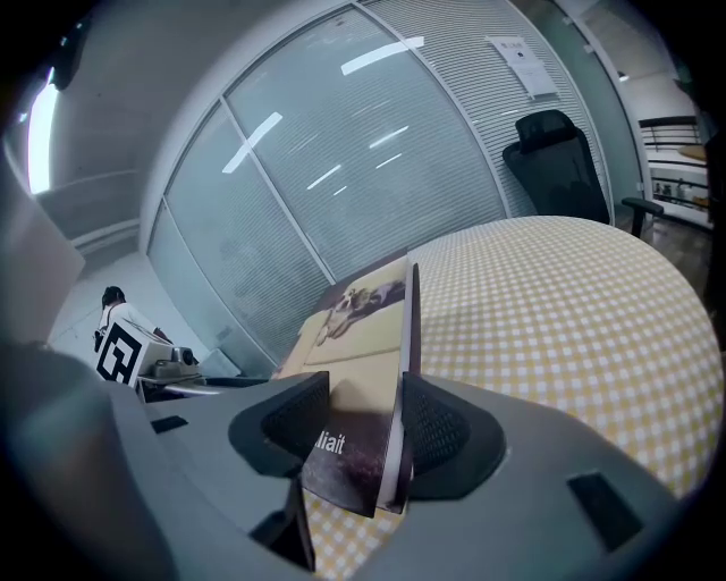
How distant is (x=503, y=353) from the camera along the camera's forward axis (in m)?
0.176

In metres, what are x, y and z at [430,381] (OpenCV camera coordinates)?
(0.032, 0.045, 0.076)

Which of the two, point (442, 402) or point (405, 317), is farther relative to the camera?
point (405, 317)

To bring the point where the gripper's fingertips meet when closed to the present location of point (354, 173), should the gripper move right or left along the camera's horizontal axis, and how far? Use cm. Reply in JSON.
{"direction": "left", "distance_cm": 4.6}

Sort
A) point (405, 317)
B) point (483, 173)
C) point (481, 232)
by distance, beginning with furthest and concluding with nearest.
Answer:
point (483, 173), point (481, 232), point (405, 317)

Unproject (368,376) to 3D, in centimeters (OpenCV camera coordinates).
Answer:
(0.2, 5.4, 10.2)

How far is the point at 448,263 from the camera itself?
1.548 feet

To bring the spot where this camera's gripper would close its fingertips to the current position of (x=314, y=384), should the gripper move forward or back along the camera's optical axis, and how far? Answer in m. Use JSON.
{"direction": "back", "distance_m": 0.025}

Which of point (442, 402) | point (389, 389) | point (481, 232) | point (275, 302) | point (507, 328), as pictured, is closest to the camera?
point (442, 402)

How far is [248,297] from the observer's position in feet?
3.985

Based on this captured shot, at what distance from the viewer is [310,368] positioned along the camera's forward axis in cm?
13.3

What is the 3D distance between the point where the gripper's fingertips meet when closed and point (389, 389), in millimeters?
27

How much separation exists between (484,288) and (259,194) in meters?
1.197

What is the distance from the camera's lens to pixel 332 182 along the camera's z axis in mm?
805

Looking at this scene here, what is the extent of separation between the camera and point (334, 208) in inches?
34.08

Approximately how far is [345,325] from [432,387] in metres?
0.089

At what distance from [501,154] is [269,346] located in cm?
215.7

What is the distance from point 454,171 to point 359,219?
0.550m

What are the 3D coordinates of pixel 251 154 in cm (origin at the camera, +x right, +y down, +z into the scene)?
(-68.5, -81.7, 76.2)

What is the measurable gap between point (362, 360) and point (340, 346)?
27mm

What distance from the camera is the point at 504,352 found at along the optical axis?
6.94 inches

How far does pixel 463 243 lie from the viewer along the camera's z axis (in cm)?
53.8

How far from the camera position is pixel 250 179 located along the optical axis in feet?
2.734

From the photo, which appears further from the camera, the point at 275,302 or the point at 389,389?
the point at 275,302

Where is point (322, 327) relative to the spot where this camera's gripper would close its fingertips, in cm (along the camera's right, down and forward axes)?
(-3.4, -1.7, 5.4)

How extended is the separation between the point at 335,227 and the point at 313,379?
92.5 cm

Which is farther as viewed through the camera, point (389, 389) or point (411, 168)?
point (411, 168)
